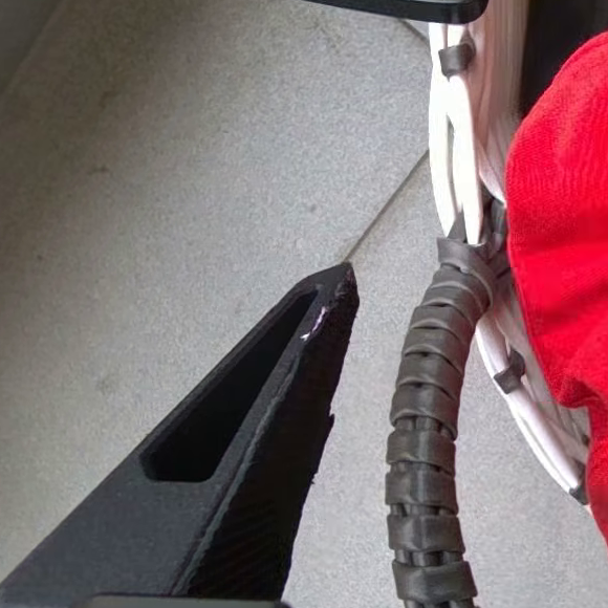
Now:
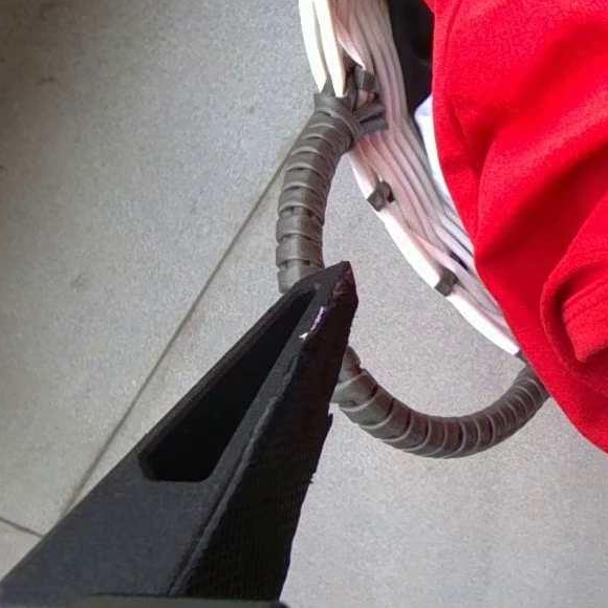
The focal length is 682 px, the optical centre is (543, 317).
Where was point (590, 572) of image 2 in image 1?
out of view
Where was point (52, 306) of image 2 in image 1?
[74, 408]
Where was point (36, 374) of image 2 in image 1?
[47, 482]
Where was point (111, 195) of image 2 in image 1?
[152, 292]
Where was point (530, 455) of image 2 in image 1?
[588, 601]
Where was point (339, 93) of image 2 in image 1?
[473, 241]
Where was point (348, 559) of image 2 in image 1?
out of view
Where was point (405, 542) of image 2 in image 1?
out of view
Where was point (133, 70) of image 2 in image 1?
[191, 162]
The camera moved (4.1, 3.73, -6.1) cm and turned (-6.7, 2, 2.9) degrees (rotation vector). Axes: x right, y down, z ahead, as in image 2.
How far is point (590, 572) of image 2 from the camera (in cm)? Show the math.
In image 1: out of view, so can't triangulate
Depth ≈ 73.4 cm
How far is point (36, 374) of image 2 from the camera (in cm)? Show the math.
In image 1: (47, 482)
Lens distortion: small
With the camera's turn undone = (47, 482) rotated by (6.7, -2, -2.9) degrees = (29, 428)
Shift in y = 428 − 374 = 54 px
Pixels from centre = 428 − 317 = 111 px
Depth = (focal length × move down − pixels from centre × move ahead) ÷ shift = (682 × 3.73 − 111 × (-6.1)) ÷ 54 = (2543.86 − (-677.1)) ÷ 54 = 3220.96 ÷ 54 = 59.6 cm
